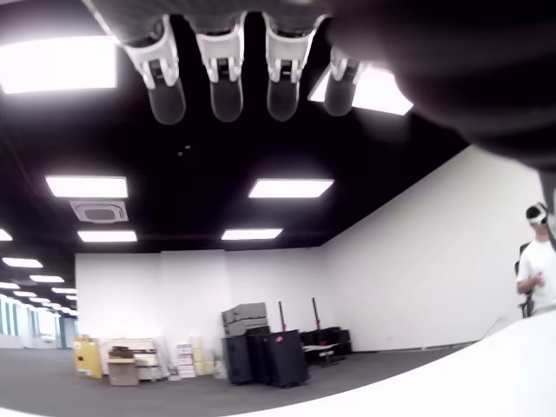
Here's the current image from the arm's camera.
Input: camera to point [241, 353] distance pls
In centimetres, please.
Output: approx. 374.3 centimetres
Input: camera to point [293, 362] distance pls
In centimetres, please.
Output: approx. 328.9 centimetres
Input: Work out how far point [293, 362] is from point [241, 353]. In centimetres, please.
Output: approx. 70.8 centimetres
